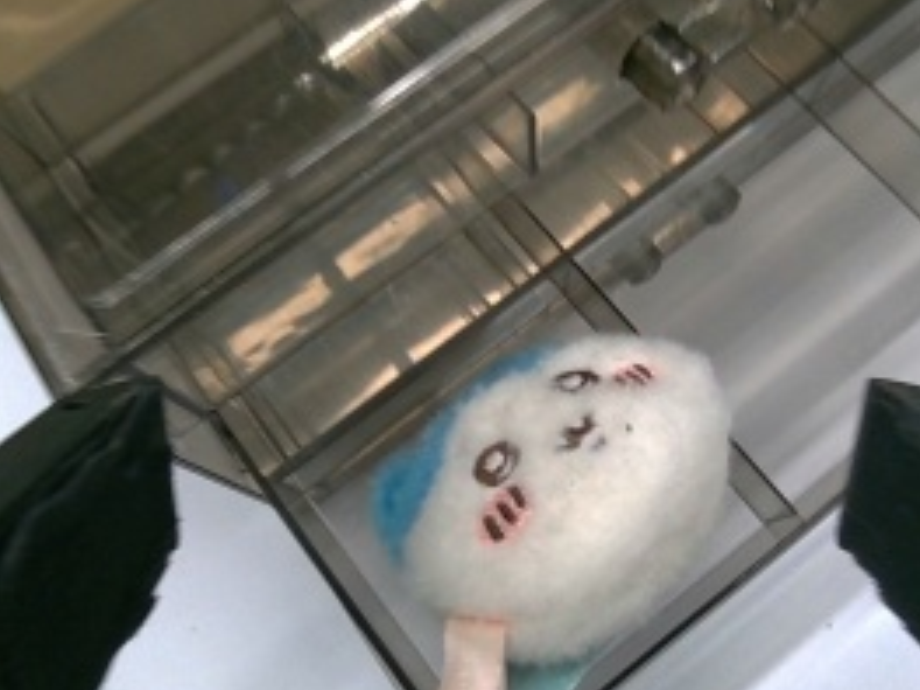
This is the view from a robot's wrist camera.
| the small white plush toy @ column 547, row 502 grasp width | 0.059 m |
